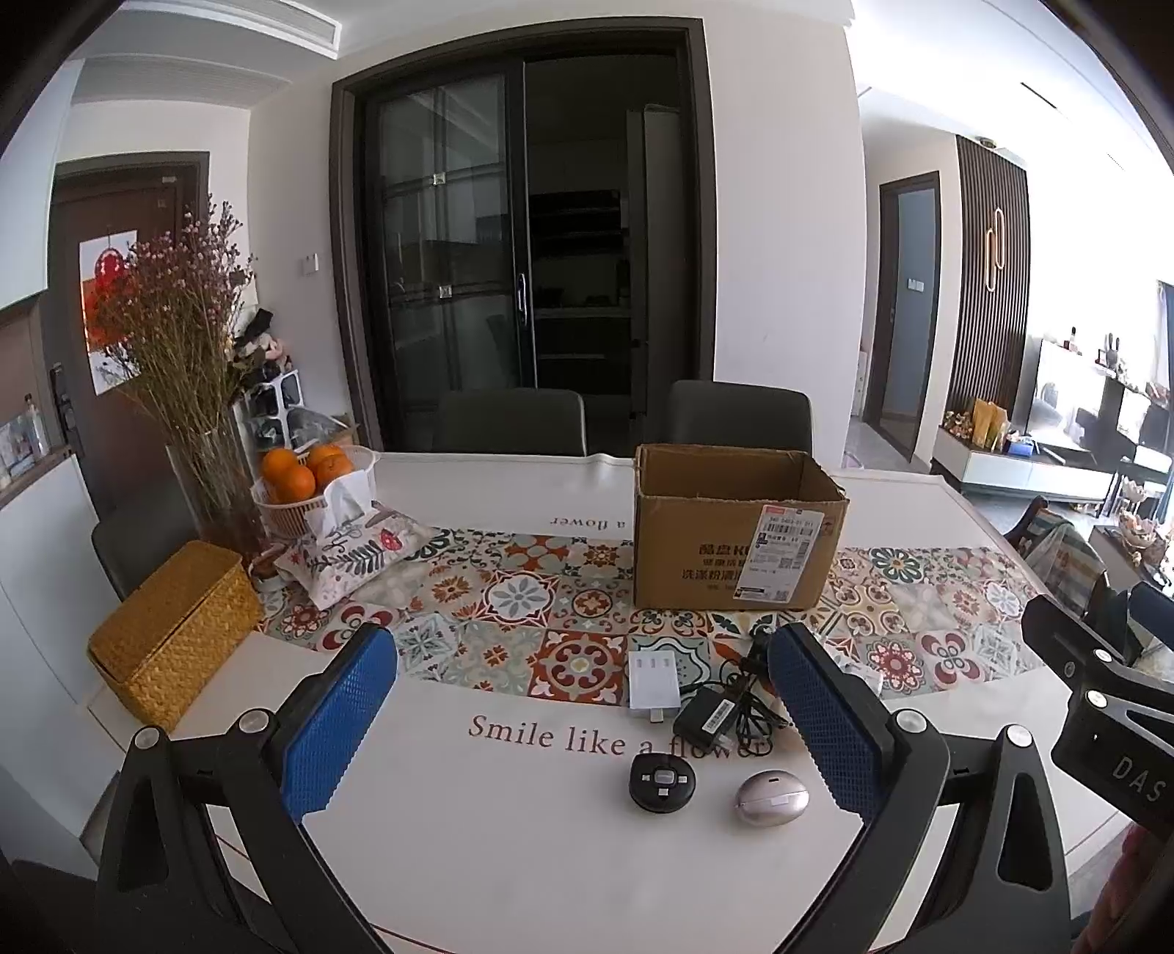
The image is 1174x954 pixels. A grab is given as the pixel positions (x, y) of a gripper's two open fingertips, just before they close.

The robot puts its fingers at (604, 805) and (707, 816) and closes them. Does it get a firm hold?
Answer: No

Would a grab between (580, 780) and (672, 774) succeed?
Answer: No

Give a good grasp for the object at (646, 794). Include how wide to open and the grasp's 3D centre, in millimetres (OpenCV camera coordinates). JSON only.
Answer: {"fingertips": [[616, 779], [704, 795]], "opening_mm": 77, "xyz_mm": [66, 243, 320]}

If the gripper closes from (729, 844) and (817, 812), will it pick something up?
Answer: No

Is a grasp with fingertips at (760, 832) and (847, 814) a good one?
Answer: No

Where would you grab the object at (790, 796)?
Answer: [[761, 768], [774, 837]]

